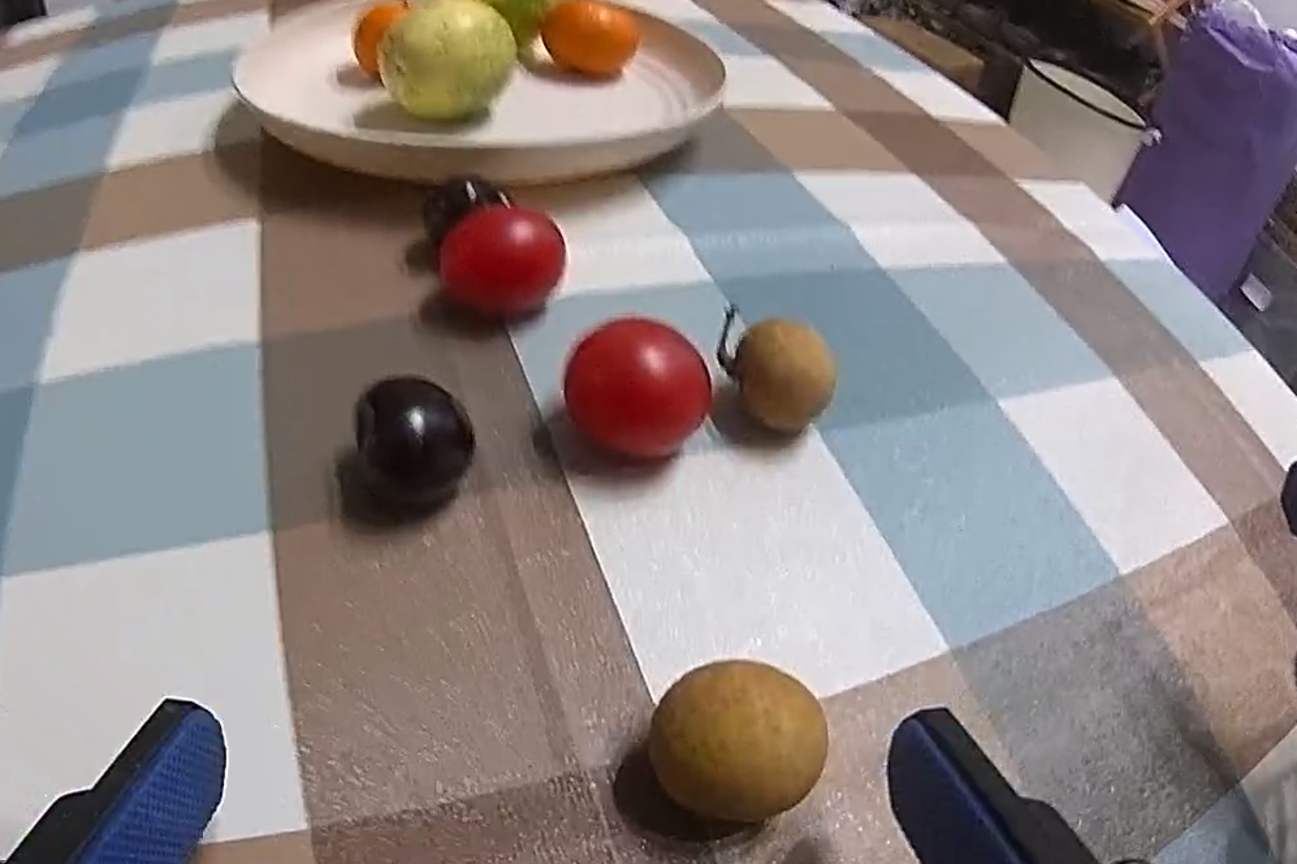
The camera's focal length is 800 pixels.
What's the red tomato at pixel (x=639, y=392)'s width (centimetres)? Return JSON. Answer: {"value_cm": 3.6}
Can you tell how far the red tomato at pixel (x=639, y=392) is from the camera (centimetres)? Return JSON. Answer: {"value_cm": 19.5}
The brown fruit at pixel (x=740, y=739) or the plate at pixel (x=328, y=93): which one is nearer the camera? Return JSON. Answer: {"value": "brown fruit"}
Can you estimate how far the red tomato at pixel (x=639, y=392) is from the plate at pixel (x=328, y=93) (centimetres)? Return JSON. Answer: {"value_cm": 26.6}
